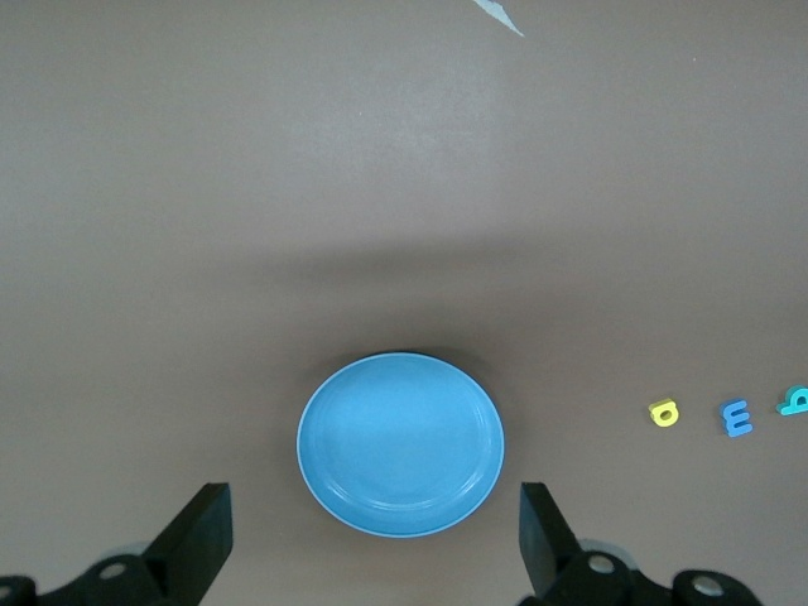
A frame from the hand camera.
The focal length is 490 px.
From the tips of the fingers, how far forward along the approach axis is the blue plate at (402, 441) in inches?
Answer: 12.3 inches.
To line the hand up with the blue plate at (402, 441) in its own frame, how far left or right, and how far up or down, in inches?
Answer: Right 0.2 inches, down 3.8 inches.
